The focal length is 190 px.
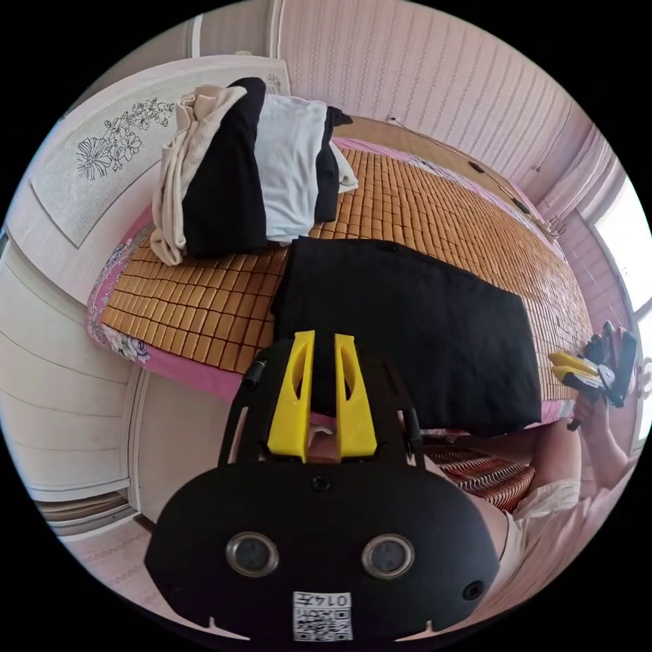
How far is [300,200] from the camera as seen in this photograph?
0.881 feet

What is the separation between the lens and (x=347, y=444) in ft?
0.202

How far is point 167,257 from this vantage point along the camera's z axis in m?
0.263

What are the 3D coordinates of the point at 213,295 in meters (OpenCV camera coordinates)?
(-0.210, -0.065, 0.307)

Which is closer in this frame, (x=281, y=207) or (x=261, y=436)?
(x=261, y=436)

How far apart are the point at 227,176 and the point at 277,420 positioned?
313mm

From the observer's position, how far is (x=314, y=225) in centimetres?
37.5

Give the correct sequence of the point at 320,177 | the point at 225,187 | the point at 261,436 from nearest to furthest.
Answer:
the point at 261,436
the point at 225,187
the point at 320,177

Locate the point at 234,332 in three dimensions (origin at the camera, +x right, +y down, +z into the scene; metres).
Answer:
(-0.153, 0.001, 0.288)

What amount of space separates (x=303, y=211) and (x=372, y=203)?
25.5cm

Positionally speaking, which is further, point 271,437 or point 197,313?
point 197,313

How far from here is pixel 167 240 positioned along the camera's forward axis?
0.238 metres

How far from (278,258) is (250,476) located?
35.6 cm

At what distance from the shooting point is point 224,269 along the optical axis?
1.071 feet

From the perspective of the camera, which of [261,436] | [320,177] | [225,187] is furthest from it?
[320,177]

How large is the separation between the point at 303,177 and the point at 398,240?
0.243m

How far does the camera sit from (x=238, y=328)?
29.1cm

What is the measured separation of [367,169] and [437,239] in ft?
1.221

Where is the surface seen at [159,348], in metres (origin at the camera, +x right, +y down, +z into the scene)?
(-0.308, 0.030, 0.267)

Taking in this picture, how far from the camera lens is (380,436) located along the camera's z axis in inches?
2.51

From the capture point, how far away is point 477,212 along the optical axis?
0.521m

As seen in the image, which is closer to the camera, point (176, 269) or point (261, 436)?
point (261, 436)

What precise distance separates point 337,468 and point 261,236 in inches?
11.64
